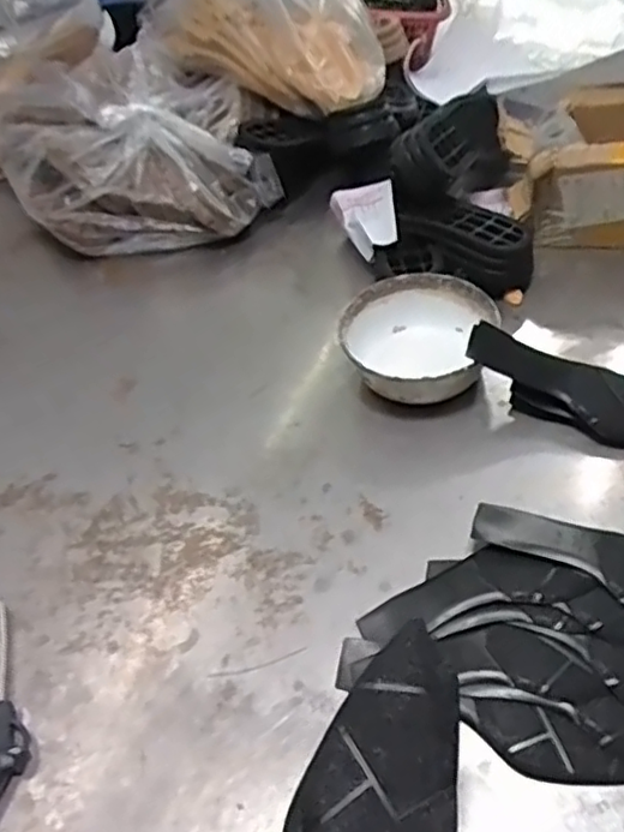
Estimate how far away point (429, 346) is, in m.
0.709
